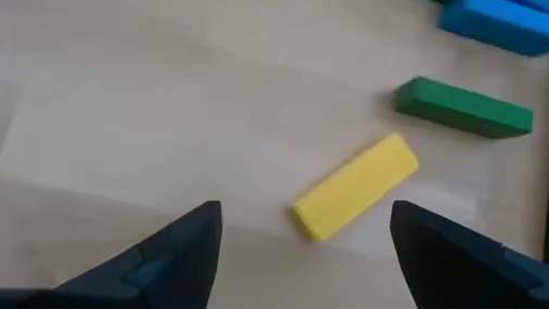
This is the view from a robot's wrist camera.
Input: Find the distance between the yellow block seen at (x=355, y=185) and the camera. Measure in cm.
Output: 19
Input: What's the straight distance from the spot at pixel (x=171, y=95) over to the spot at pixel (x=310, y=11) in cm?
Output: 10
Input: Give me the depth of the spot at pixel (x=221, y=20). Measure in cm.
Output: 20
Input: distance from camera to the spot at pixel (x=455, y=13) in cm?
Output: 22
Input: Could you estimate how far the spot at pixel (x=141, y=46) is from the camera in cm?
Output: 19
